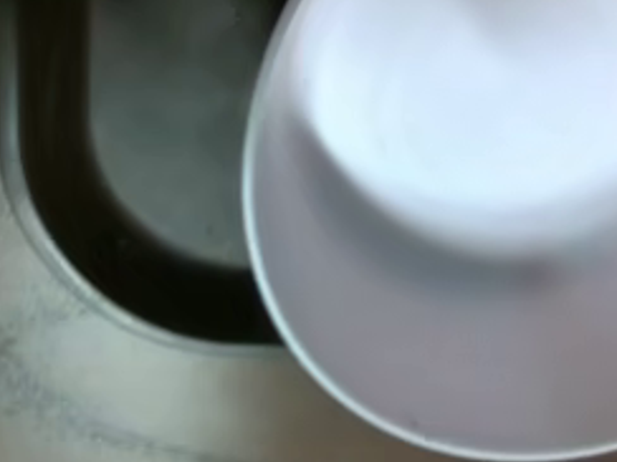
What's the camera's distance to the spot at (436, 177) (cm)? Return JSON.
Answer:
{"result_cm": 18.0}
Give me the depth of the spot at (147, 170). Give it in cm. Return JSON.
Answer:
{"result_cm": 16.9}
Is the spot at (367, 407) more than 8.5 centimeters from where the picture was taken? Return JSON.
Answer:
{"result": true}
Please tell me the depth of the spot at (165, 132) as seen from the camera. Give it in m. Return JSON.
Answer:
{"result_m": 0.166}
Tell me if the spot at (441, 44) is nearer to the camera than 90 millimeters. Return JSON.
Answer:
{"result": false}
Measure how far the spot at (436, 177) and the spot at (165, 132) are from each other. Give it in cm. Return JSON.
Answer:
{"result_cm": 5.9}
